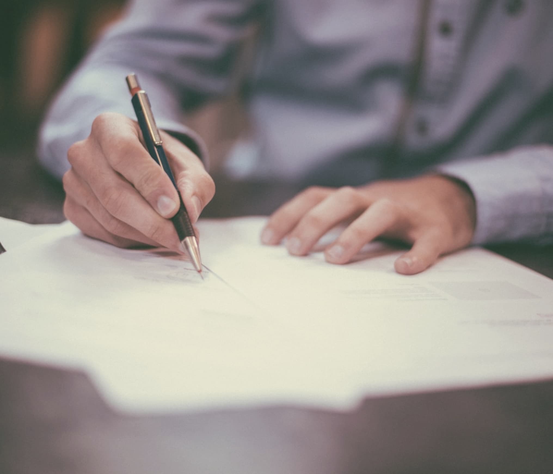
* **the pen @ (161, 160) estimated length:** 13.0 centimetres
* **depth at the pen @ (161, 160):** 41.0 centimetres
